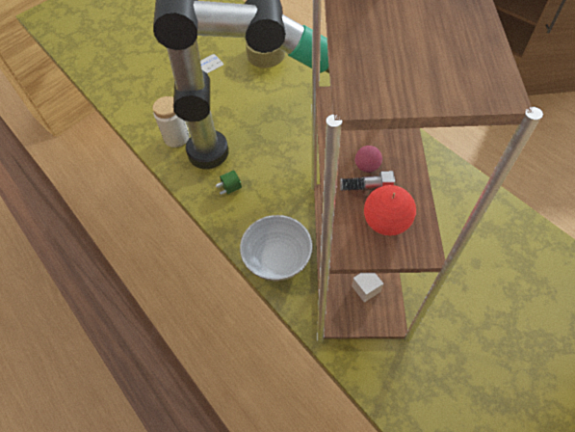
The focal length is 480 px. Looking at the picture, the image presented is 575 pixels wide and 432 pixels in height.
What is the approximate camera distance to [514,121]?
1.349 ft

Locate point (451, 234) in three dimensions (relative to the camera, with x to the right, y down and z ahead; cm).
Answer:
(34.1, 3.9, 102.6)

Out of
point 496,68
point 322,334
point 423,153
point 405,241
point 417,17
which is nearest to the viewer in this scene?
point 496,68

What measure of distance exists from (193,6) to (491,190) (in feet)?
1.97

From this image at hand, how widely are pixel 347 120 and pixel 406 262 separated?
0.31 m

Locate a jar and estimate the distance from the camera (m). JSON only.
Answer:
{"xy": [169, 122], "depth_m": 1.099}

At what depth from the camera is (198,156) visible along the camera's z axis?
3.662ft

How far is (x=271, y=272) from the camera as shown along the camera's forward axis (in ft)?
3.25

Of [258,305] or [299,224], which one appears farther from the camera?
[258,305]

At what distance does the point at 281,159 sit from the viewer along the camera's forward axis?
114.6cm

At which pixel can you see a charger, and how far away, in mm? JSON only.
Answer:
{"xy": [229, 182], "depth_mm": 1069}

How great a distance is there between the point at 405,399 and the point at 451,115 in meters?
0.61

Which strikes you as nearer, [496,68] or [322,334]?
[496,68]

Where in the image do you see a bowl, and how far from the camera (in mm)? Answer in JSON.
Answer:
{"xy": [275, 248], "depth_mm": 1020}

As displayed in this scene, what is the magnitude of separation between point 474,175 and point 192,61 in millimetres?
660

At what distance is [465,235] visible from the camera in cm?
56.6

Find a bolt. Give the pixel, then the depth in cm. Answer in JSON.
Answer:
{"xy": [368, 182], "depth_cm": 70.0}

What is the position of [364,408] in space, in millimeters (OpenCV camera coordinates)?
(134, 336, 854)

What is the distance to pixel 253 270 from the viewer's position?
0.96 meters

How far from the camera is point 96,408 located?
1.53 m

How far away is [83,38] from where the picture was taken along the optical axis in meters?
1.41
